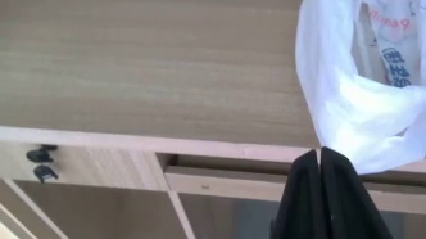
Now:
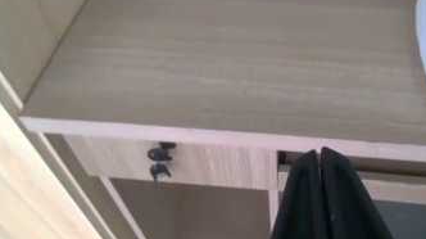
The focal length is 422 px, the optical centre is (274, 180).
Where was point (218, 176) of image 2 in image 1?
[110, 177]
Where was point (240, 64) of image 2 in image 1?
[121, 67]
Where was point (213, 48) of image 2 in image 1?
[98, 50]
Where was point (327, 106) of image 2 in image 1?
[198, 107]
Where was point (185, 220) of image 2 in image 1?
[125, 221]
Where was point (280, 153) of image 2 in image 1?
[164, 155]
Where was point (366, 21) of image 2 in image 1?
[257, 22]
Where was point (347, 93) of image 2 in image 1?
[221, 94]
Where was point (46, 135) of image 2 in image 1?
out of view
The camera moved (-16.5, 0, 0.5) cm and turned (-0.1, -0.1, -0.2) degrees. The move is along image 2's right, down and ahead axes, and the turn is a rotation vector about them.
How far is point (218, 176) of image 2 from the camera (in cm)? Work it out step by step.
In image 1: (110, 177)
Lens distortion: small
With the camera's turn undone = (110, 177) rotated by (0.1, 0.1, 0.2) degrees = (111, 176)
Shift in x = 111 - 218 = -107 px
Pixels from centre = 111 - 274 = -163 px
Depth = (focal length × move right - pixels from centre × move ahead) / shift = (422 × (-16.5) - (-163) × 0.5) / (-107) = (-6963 - (-81.5)) / (-107) = -6881.5 / (-107) = 64.3 cm
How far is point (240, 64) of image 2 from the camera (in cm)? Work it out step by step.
In image 1: (121, 67)
Lens distortion: small
With the camera's turn undone = (121, 67) rotated by (0.1, 0.1, 0.2) degrees = (122, 66)
Shift in x = 122 - 240 = -118 px
Pixels from centre = 122 - 274 = -152 px
Depth = (focal length × move right - pixels from centre × move ahead) / shift = (422 × (-16.5) - (-152) × 0.5) / (-118) = (-6963 - (-76)) / (-118) = -6887 / (-118) = 58.4 cm
